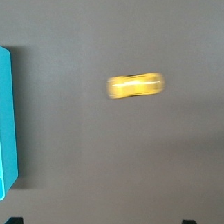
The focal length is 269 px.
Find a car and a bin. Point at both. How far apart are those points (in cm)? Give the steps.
Car: at (135, 86), depth ≈ 59.6 cm
Bin: at (6, 117), depth ≈ 56.5 cm
Gap in the image plane ≈ 28.4 cm
Depth gap = 59.6 - 56.5 = 3.1 cm
Total distance = sqrt(gap in the image plane^2 + depth gap^2) = sqrt(28.4^2 + 3.1^2) = 28.6 cm
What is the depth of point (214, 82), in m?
0.596
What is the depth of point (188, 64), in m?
0.589
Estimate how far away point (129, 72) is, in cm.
59.4
